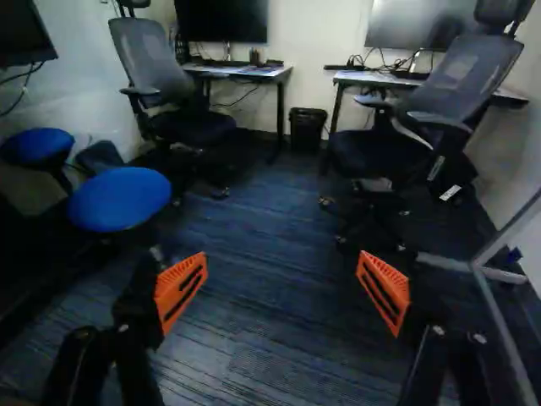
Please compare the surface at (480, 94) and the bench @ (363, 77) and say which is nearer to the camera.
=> The surface at (480, 94).
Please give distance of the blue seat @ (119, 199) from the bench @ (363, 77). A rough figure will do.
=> 168 cm.
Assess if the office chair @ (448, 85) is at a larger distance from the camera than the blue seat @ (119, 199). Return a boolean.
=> True
